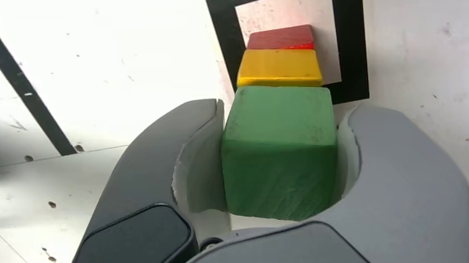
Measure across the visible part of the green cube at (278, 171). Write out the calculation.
Real size ≈ 5.2 cm
Edge pixels: (278, 218), (279, 87)
Size in pixels = √((279 − 278)² + (218 − 87)²) = 131 px
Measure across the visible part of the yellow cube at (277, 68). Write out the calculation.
Real size ≈ 4.0 cm
Edge pixels: (239, 68), (319, 68)
Size in pixels = 319 − 239 = 80 px
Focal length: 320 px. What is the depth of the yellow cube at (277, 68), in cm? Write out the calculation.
Depth = focal length × real size / size in pixels = 320 × 4.0 / 80 = 16.0 cm
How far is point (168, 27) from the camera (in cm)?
22.7
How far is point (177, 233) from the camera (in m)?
0.068
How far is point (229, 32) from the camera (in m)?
0.223
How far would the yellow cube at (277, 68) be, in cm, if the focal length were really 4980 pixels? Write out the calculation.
Depth = focal length × real size / size in pixels = 4980 × 4.0 / 80 = 249.0 cm
